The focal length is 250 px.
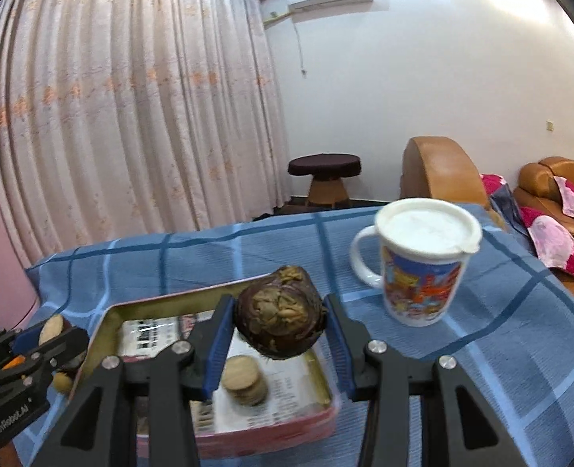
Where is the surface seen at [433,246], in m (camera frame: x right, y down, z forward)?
(0.110, 0.009, 0.159)

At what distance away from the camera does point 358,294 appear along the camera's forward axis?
255mm

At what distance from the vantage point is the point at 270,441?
0.104 m

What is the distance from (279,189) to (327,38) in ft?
5.417

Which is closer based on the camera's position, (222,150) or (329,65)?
(222,150)

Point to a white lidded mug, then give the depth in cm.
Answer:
[423, 261], 16.0 cm

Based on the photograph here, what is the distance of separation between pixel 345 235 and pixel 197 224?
1393 millimetres

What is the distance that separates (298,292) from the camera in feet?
0.346

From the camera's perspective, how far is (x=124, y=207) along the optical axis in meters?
1.064

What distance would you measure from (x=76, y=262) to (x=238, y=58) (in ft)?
6.680

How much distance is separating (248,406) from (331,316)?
0.391ft

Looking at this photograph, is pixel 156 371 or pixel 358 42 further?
pixel 358 42

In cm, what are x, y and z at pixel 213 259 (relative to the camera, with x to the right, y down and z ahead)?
(-9.0, 3.1, 28.8)

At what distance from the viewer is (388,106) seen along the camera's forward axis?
1.885 meters

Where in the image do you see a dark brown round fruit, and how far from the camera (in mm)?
(279,317), 97 mm

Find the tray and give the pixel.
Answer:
(324,381)

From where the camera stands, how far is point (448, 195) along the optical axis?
848 millimetres

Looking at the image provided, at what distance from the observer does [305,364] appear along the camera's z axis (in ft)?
0.604

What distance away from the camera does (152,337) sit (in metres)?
0.215

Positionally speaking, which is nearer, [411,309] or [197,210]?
[411,309]
